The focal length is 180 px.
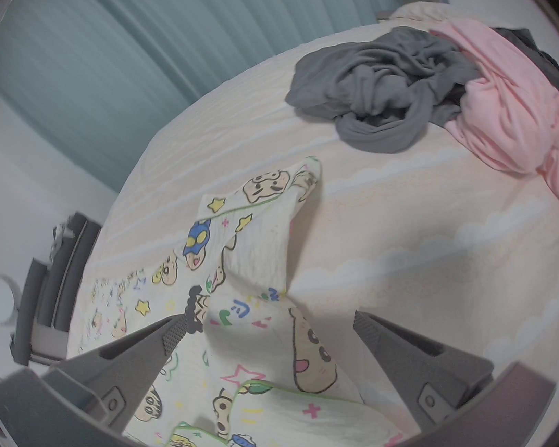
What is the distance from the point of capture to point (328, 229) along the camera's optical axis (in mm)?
137

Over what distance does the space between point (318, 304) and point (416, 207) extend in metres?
0.100

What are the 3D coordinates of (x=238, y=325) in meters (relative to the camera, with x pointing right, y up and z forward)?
(-0.023, -0.059, 0.093)

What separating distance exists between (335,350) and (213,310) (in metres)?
0.079

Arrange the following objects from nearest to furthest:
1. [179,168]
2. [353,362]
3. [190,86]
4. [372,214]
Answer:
[353,362], [372,214], [179,168], [190,86]

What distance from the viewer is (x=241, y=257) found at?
0.114m

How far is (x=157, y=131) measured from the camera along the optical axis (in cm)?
121.9

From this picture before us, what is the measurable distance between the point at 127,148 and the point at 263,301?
200.6cm

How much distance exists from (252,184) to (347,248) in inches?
4.58

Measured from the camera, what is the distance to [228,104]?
1.479 ft

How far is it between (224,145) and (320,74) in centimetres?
20.1

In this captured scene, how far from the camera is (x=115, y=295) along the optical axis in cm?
22.3

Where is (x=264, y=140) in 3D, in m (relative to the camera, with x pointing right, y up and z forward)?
(-0.020, 0.120, 0.245)

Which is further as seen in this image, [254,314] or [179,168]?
[179,168]

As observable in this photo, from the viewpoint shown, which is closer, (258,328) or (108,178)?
(258,328)

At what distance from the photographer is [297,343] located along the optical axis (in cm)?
8.5

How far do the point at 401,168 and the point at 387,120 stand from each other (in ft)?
0.164

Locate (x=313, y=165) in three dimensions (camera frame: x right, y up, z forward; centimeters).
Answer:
(3.2, 5.5, 16.4)

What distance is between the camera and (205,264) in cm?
15.7

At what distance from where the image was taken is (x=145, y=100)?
97.3 cm

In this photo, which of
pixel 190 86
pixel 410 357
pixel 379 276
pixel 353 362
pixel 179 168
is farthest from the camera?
pixel 190 86

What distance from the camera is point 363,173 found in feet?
0.490
